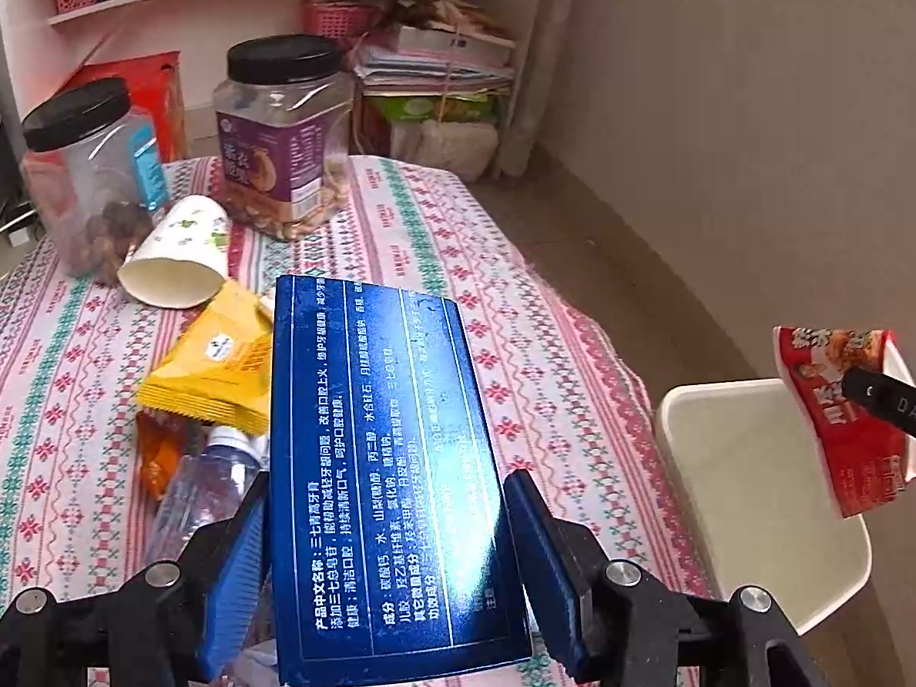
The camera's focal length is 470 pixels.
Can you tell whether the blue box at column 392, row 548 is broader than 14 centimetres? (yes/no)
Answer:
No.
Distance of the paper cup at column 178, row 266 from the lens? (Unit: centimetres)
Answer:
Looks like 31.3 centimetres.
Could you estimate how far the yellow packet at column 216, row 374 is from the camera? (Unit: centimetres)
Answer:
About 25.8 centimetres from the camera.
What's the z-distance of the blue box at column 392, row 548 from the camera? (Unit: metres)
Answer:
It's about 0.100 metres away.
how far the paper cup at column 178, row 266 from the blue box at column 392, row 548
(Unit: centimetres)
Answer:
Somewhere around 28.6 centimetres.
